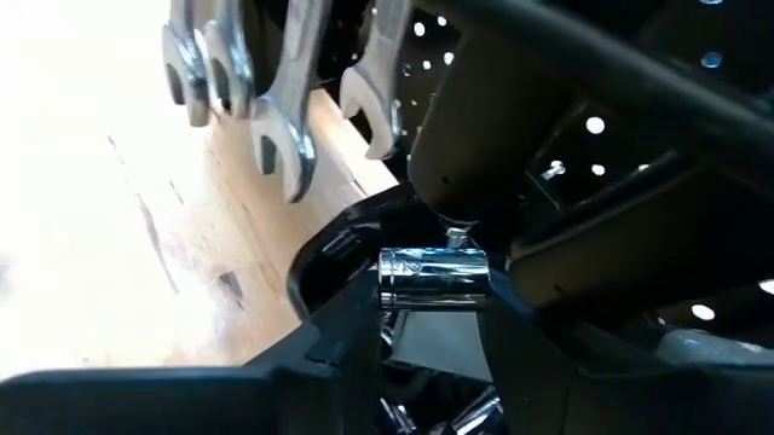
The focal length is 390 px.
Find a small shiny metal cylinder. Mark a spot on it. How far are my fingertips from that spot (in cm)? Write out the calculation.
Where the fingertips would meet: at (433, 287), depth: about 10.9 cm
Small shiny metal cylinder: at (433, 278), depth: about 9.7 cm
Ahead = object depth - fingertip depth = 9.7 - 10.9 = -1.2 cm
Right of the fingertips: about -0.1 cm
Down from the fingertips: about -0.4 cm
Straight-line distance = sqrt(ahead^2 + right^2 + down^2) = sqrt((-1.2)^2 + (-0.1)^2 + (-0.4)^2) = 1.3 cm
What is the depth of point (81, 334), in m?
0.180
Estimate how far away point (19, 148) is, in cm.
22.2
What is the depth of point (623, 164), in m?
0.154
